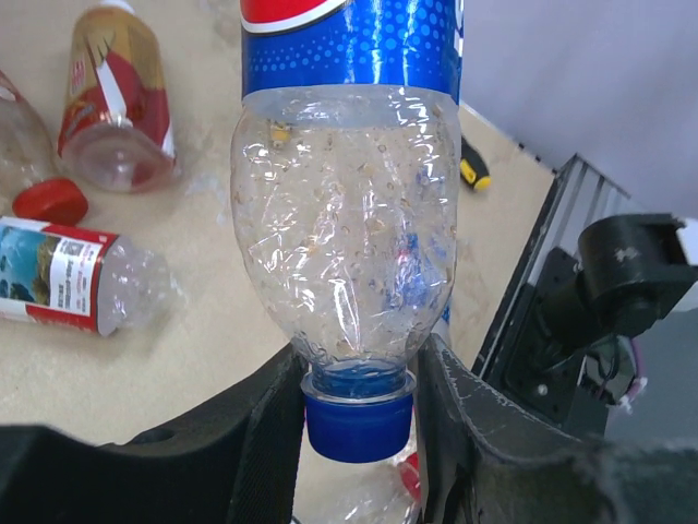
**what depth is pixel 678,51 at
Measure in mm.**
About 488 mm.

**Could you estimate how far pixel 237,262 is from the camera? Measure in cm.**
That's 39 cm.

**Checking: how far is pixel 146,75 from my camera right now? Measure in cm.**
Somewhere near 37 cm.

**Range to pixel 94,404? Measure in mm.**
Estimated at 303 mm.

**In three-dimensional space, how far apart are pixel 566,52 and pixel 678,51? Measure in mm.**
Around 122 mm, point to point.

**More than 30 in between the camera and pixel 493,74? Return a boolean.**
false

